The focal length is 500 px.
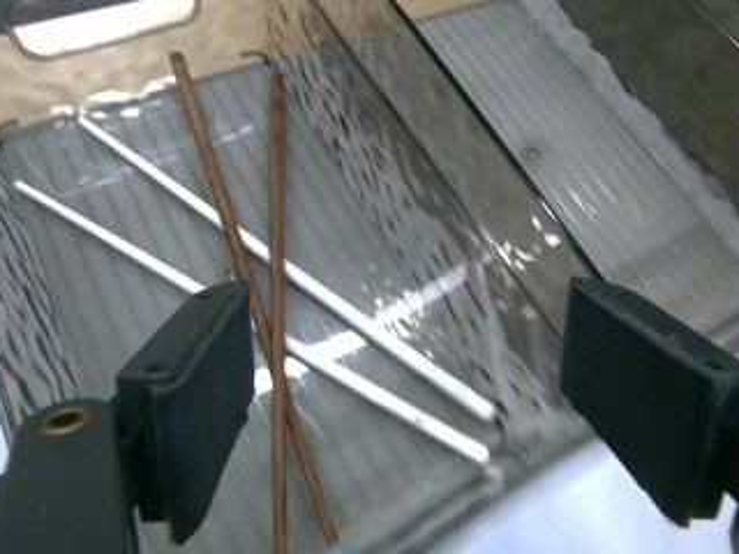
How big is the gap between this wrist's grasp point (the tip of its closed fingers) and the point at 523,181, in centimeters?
9.7

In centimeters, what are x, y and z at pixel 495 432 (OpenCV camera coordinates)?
(5.6, 6.9, 22.1)

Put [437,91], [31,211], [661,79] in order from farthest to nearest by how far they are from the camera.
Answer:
1. [661,79]
2. [31,211]
3. [437,91]

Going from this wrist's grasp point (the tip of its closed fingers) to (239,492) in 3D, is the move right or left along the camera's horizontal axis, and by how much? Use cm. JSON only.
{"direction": "left", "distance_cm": 6.1}

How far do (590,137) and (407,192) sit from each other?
0.157 m

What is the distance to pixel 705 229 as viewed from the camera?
0.286m

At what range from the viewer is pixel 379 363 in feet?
0.737

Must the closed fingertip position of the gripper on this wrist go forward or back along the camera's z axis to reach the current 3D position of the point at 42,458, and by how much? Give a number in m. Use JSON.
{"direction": "back", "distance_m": 0.055}

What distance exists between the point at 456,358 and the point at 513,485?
5.9cm

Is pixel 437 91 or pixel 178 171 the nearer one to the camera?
pixel 437 91

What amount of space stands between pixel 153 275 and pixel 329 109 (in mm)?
115

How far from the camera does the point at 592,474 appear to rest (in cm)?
22.1

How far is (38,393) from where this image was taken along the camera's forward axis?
0.156 m

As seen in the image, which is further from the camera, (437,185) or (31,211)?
(31,211)

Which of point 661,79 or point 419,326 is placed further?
point 661,79

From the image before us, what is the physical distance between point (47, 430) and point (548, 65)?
1.124 feet

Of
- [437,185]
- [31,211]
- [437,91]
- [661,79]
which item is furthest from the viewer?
[661,79]

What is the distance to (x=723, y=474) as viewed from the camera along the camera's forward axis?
7.1cm

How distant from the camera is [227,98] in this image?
277 mm

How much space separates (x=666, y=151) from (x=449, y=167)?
0.544ft

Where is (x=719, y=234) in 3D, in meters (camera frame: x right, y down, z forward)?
(0.201, -0.025, 0.286)

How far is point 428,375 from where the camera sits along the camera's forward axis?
0.219 metres

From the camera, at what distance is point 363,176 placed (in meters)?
0.242

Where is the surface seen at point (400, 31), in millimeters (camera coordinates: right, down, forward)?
(14, -106, 216)

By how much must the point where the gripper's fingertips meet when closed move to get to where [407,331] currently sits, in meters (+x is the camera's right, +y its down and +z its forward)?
(0.008, 0.018, 0.121)

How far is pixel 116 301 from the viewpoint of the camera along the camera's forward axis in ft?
0.728

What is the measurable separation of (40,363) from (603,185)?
0.287 m
